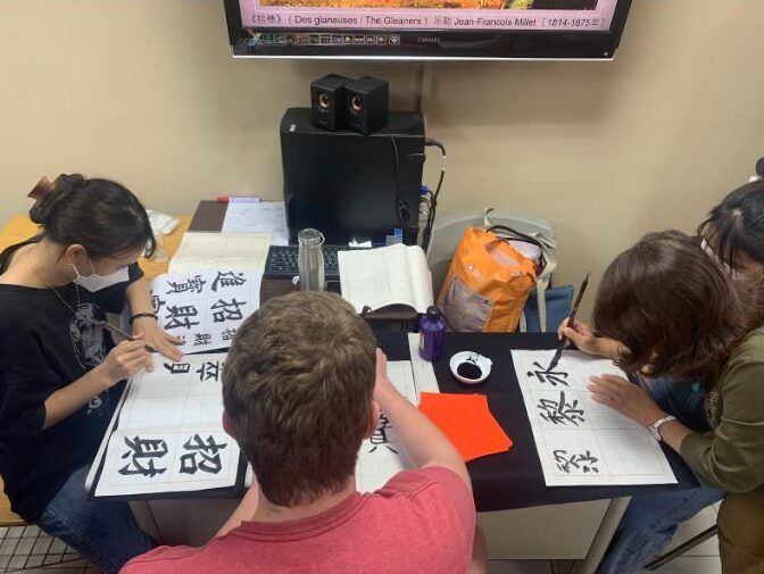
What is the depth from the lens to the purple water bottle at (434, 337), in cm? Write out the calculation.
Edges: (434, 305), (431, 361)
Actual size across the view: about 13.0 cm
Size in pixels = sqrt((434 - 431)^2 + (361 - 305)^2) = 56 px
Focal length: about 560 px
Depth = focal length * actual size / size in pixels = 560 * 13.0 / 56 = 130.0 cm
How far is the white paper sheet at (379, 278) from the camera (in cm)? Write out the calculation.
Edges: (339, 278), (431, 278)
Actual size across the view: about 25.1 cm
Size in pixels = 431 - 339 = 92 px
Depth = focal length * actual size / size in pixels = 560 * 25.1 / 92 = 152.8 cm
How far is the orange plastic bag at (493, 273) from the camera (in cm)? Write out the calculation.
Edges: (494, 231), (454, 331)
Actual size across the view: about 31.2 cm
Size in pixels = sqrt((494 - 454)^2 + (331 - 231)^2) = 108 px
Depth = focal length * actual size / size in pixels = 560 * 31.2 / 108 = 161.8 cm
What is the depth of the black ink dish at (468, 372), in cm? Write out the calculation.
Edges: (457, 367), (482, 374)
Actual size across the view: about 5.8 cm
Size in pixels = sqrt((482 - 457)^2 + (374 - 367)^2) = 26 px
Depth = focal length * actual size / size in pixels = 560 * 5.8 / 26 = 124.9 cm
